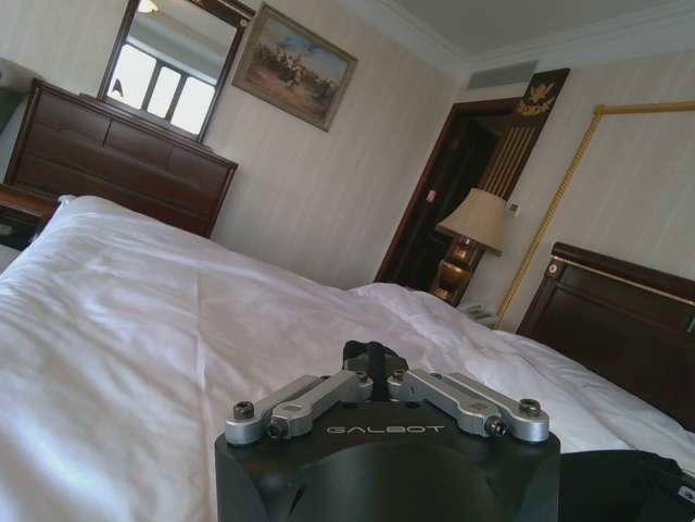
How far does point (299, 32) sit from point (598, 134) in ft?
7.035

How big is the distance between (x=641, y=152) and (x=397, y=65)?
202.6cm

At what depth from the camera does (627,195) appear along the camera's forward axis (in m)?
2.100

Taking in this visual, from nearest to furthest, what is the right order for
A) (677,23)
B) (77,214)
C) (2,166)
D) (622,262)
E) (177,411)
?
(177,411) → (77,214) → (622,262) → (677,23) → (2,166)

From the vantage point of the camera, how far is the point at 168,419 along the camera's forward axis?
1.545ft

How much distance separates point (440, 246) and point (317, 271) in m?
1.122

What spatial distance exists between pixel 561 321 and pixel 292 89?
2.442 metres

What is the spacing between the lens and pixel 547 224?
96.54 inches

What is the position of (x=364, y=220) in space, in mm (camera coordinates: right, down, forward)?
(126, -411, 3743)

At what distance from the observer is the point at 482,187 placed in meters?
3.015

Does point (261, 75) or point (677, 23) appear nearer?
point (677, 23)

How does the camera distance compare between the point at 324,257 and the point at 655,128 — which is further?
the point at 324,257

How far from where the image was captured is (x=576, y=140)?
2469 millimetres

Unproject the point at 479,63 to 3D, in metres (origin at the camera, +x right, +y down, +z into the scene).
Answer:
(1.073, -1.688, 3.531)

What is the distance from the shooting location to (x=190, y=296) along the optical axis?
0.850 m

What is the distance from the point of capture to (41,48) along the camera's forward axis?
8.594 feet

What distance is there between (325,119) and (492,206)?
1570 mm

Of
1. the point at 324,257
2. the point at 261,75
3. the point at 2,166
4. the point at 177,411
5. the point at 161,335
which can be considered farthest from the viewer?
the point at 324,257

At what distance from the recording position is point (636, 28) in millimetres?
2347

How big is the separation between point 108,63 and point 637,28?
10.371 feet

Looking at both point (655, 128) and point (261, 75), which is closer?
point (655, 128)

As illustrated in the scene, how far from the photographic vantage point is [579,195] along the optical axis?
2331 mm

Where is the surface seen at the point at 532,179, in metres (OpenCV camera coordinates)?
(1.137, -0.545, 2.660)
